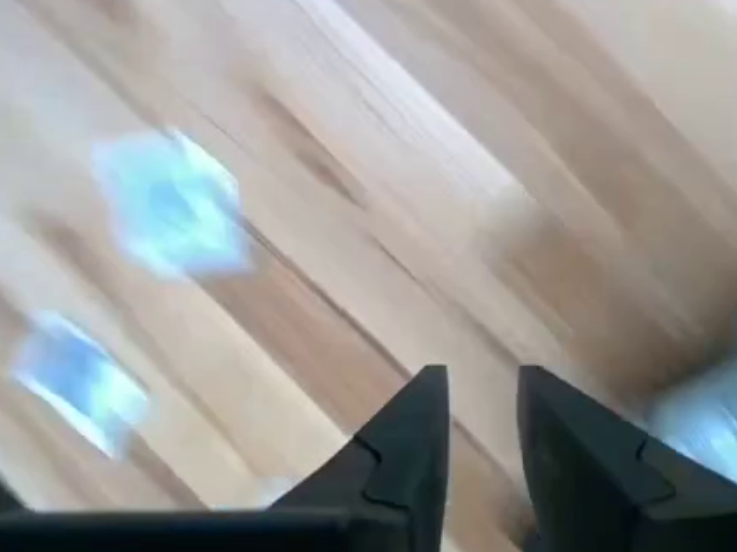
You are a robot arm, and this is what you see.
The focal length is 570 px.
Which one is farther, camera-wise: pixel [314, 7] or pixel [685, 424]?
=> pixel [314, 7]
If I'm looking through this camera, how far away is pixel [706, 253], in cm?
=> 17.9
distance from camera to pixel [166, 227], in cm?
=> 26.8
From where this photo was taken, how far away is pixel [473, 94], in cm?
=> 20.3
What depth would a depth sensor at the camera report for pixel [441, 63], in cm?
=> 20.6
